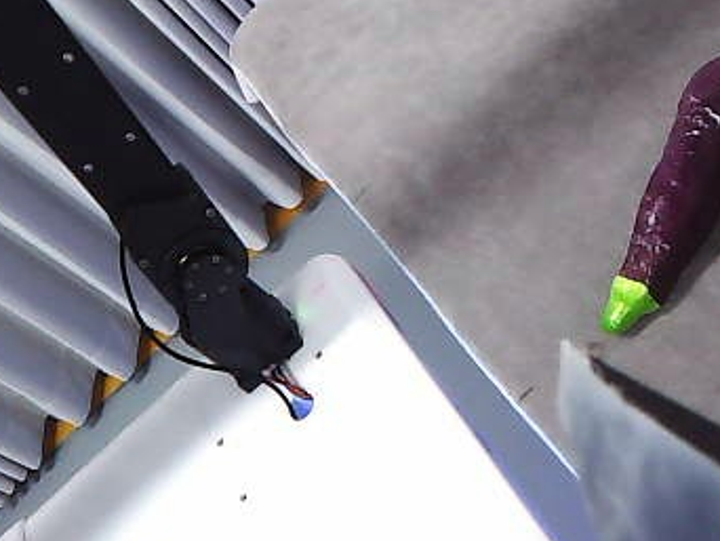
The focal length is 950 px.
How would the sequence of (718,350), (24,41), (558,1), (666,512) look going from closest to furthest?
(666,512), (24,41), (718,350), (558,1)

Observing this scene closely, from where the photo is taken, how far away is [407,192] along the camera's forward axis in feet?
2.200

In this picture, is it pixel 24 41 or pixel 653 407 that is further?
pixel 24 41

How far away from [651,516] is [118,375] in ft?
6.325

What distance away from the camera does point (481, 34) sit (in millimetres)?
710

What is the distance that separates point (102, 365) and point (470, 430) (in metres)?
1.506

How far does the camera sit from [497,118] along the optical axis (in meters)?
0.656

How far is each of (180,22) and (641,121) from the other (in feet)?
3.828

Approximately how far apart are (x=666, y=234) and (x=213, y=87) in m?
1.306

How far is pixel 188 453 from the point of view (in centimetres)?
65.8

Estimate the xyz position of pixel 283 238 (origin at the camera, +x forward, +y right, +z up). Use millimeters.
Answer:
(1911, -154, 63)

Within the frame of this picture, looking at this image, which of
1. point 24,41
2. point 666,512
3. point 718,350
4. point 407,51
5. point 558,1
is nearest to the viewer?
point 666,512

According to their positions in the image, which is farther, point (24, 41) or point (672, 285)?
point (672, 285)

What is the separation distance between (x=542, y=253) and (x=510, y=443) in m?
0.115

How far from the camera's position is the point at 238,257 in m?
0.575

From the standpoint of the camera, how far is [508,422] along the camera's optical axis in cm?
54.7

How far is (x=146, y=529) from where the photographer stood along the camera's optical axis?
0.646 meters

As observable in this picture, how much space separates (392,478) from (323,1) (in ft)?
1.571

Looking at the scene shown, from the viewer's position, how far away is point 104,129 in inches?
19.49

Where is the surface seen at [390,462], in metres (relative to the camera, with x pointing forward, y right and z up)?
(0.565, 0.017, -0.110)

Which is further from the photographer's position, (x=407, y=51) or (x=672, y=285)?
(x=407, y=51)

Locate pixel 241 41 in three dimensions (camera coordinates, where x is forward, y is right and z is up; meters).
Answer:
(0.914, -0.116, 0.226)

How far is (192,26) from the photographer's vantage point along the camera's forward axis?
63.39 inches
